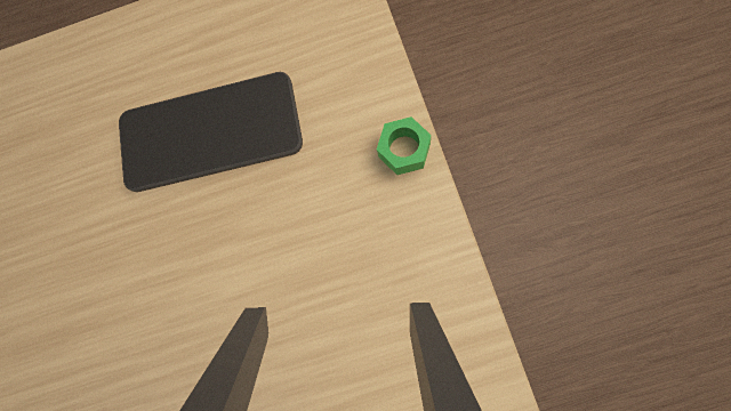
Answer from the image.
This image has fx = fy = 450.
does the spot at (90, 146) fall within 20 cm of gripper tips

No.

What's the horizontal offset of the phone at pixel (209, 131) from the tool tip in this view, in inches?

Approximately 4.8 in left.

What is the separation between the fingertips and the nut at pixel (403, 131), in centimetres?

The fingertips are 25.5 cm from the nut at pixel (403, 131).

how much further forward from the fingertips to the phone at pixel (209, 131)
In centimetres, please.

27.7 cm ahead.

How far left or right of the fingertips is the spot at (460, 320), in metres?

That's 0.084 m right.

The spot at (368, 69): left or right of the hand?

Hmm, right.

